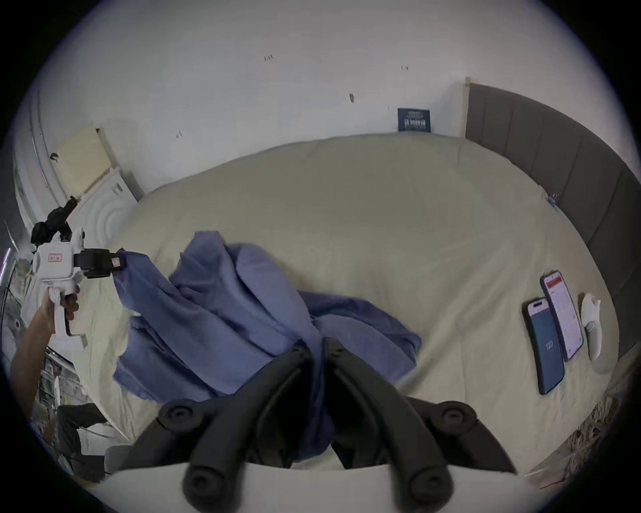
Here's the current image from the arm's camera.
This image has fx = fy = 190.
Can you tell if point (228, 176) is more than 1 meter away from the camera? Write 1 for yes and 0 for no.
0

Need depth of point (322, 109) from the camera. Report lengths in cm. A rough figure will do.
72 centimeters

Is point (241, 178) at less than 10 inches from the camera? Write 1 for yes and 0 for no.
0

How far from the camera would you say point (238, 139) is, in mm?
815 millimeters

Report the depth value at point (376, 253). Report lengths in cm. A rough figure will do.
28 centimeters

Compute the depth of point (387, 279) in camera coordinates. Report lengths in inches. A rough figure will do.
10 inches

